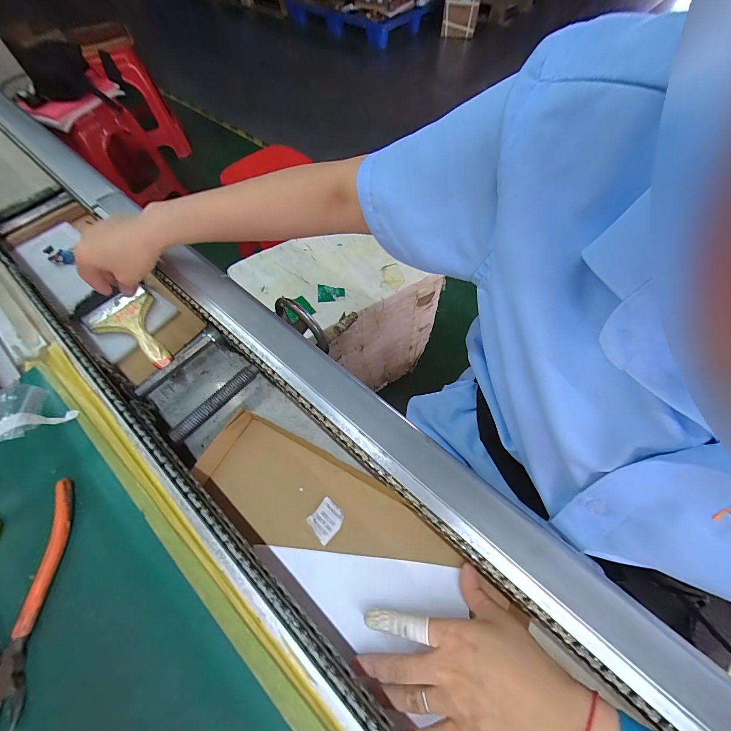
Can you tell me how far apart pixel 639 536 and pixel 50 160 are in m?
0.881

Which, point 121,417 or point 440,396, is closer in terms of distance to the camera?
point 121,417

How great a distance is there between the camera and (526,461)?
0.277 m

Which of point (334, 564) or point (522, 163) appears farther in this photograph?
point (334, 564)

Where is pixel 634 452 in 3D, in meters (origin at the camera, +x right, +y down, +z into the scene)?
(0.155, 0.050, 0.181)

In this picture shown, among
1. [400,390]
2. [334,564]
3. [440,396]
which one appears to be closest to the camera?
[334,564]

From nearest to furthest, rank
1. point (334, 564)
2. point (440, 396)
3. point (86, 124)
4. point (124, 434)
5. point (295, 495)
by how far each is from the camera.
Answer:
point (124, 434) < point (334, 564) < point (295, 495) < point (440, 396) < point (86, 124)

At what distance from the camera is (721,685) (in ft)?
0.651

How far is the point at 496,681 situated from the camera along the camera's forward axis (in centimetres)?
22.8

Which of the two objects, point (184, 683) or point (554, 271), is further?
point (184, 683)

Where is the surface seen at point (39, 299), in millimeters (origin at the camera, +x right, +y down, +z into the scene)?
(-415, -84, 398)

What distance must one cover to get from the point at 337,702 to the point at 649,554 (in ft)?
0.750

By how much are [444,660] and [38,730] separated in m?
0.278

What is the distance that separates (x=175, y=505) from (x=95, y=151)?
1.930m

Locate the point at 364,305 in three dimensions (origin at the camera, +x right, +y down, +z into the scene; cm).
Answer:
(-0.2, -13.0, 68.1)

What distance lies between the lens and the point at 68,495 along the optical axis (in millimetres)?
261

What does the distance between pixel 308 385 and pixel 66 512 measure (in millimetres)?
221

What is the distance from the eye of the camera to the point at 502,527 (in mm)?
241

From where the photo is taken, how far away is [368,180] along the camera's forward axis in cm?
28.2

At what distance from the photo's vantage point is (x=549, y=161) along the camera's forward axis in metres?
0.166

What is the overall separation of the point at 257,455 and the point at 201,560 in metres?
0.151

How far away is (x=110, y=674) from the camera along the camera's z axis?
214 millimetres

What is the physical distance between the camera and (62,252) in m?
0.548
